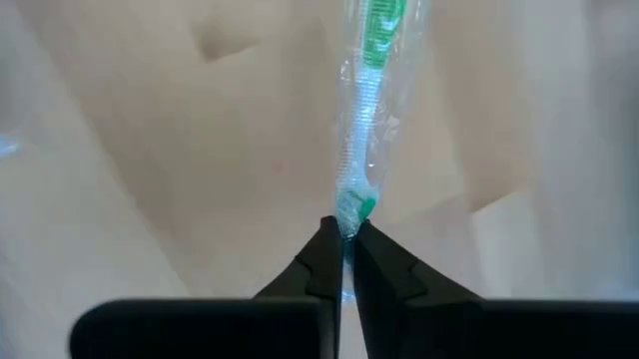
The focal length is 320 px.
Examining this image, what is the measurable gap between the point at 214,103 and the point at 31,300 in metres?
0.10

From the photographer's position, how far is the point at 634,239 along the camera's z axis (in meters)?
0.22

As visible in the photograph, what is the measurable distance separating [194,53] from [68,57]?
0.04 m

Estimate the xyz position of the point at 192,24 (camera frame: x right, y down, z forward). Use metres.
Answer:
(-0.046, -0.056, 0.117)

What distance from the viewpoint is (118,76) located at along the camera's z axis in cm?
11.4

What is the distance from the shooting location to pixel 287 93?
13.2cm

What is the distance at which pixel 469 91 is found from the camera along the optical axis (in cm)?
15.7

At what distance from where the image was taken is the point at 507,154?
173 mm

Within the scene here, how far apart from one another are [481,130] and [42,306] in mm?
207

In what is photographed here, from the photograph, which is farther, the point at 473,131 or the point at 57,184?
the point at 473,131

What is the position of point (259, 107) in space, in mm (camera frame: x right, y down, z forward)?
(-23, -29, 130)

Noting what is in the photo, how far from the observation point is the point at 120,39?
112 millimetres

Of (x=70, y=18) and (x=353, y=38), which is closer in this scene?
(x=70, y=18)

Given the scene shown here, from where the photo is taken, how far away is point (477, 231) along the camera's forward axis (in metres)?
0.18

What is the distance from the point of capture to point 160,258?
13.1cm

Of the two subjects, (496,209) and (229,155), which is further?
(496,209)

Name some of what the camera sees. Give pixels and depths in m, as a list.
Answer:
- green-and-white toothbrush (366, 111): 0.115 m

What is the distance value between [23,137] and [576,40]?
0.827ft
